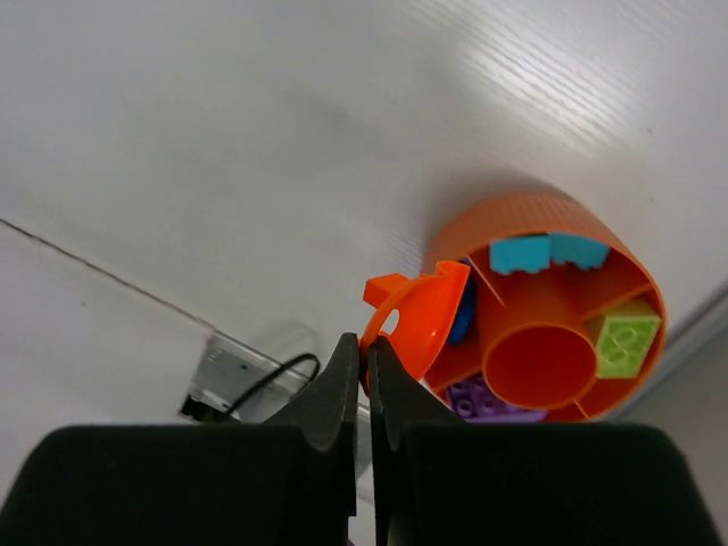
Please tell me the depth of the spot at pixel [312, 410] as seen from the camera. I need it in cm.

Maybe 8.4 cm.

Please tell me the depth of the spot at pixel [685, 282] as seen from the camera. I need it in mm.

That's 338 mm.

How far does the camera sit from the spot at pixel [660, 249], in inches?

Roughly 12.9 in.

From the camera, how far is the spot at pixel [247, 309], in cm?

I'd say 40.7 cm.

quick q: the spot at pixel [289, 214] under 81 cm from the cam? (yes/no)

yes

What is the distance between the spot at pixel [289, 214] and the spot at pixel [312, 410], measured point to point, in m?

That's roughly 0.289 m.

